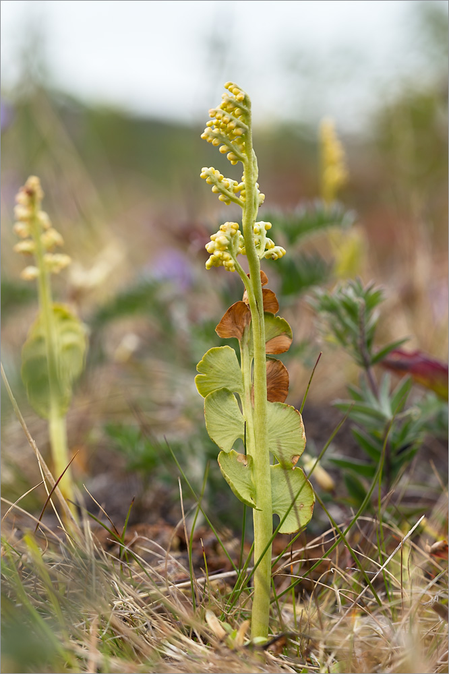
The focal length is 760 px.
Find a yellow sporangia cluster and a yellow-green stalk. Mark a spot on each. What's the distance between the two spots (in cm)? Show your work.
Yellow sporangia cluster: at (229, 143), depth ≈ 13.8 cm
Yellow-green stalk: at (225, 252), depth ≈ 13.9 cm
Gap in the image plane ≈ 2.0 cm
Depth gap = 13.9 − 13.8 = 0.1 cm
Straight-line distance = √(gap in the image plane² + depth gap²) = √(2.0² + 0.1²) = 2.0 cm
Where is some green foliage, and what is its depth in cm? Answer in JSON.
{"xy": [371, 396], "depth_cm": 20.2}
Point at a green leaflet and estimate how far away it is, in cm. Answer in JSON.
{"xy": [63, 360], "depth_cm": 21.8}
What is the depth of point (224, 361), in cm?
14.8
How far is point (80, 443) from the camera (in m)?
0.29
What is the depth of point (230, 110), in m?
0.14
